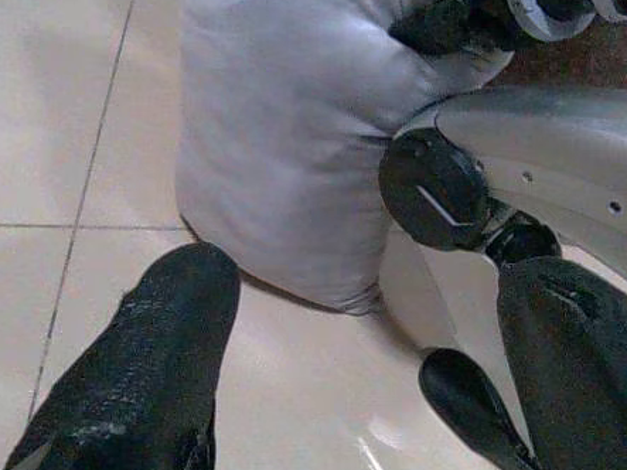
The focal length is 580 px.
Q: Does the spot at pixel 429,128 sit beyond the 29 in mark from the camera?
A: no
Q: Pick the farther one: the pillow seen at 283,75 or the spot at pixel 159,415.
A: pillow seen at 283,75
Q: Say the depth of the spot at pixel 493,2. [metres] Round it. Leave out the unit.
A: 0.30
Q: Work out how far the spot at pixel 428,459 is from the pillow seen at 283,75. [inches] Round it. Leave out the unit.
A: 16
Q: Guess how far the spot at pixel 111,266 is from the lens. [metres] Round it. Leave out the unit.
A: 0.65
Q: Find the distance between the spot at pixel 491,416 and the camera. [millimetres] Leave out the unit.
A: 575
